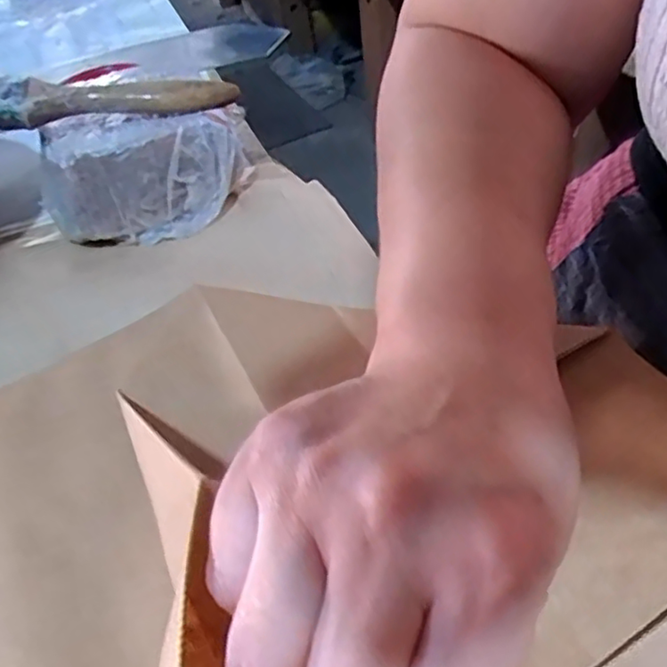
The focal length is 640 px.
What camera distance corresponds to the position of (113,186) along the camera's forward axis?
15.59 inches

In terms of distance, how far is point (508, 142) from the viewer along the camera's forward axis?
247mm

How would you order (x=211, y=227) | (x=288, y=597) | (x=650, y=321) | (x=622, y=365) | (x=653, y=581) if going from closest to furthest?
(x=288, y=597)
(x=653, y=581)
(x=622, y=365)
(x=650, y=321)
(x=211, y=227)

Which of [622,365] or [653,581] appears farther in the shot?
[622,365]

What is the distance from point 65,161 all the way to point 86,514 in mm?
231

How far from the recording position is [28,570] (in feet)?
0.766

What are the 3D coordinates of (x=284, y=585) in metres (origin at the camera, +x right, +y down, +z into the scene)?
(-0.010, 0.050, 0.126)

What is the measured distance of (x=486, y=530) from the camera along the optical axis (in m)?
0.117

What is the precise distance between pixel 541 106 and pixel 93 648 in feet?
0.853

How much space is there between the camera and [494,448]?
13.7 centimetres

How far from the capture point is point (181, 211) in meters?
0.419

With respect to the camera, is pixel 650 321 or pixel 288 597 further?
pixel 650 321

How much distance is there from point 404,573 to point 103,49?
723 mm

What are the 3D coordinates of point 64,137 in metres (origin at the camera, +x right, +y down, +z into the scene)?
(-0.168, -0.122, 0.415)

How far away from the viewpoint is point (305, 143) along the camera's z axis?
6.208ft

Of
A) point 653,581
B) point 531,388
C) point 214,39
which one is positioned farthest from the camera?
point 214,39

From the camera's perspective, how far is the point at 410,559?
11.9 centimetres

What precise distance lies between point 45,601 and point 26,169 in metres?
0.382

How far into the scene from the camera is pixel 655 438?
21.8cm

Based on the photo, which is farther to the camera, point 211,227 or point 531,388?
point 211,227

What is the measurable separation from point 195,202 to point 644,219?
0.867 feet

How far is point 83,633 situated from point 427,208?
0.614 ft

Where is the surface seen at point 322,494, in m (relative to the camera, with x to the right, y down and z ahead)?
(-0.002, 0.033, 0.129)
